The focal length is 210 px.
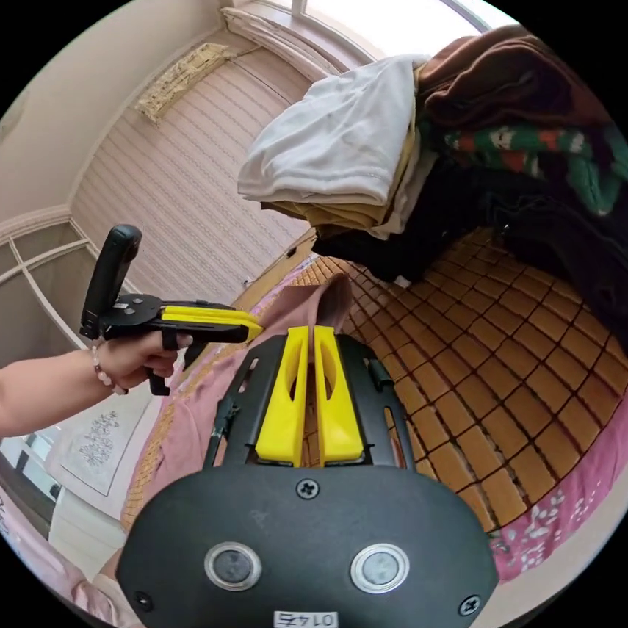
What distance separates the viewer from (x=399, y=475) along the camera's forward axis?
4.4 cm

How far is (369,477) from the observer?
4.4cm

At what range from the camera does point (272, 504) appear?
38mm

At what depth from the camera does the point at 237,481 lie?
0.042 m

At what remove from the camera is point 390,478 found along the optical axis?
0.043 meters

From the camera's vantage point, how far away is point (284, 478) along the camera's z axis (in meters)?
0.044

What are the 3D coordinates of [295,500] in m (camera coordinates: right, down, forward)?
(-0.004, 0.047, 0.039)

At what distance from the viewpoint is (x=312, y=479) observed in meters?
0.044

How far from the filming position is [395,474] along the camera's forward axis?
0.044 m

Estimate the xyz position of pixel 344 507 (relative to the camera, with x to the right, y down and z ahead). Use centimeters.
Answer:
(0.8, 4.8, 3.7)

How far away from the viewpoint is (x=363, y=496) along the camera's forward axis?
1.56 inches

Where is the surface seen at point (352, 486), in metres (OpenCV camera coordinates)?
(0.011, 0.045, 0.042)
